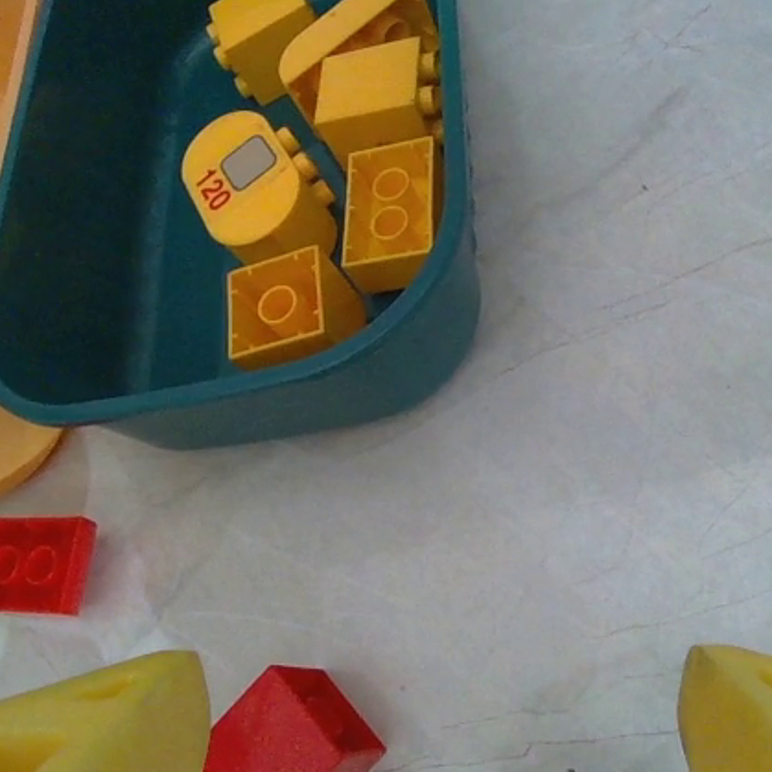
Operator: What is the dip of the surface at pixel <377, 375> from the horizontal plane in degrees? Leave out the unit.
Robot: 80
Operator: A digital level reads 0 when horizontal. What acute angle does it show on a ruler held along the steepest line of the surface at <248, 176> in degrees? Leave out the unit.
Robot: 2
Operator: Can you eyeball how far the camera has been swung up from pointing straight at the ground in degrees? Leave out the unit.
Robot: 32
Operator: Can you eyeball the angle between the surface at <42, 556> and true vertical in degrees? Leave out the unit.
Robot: 87
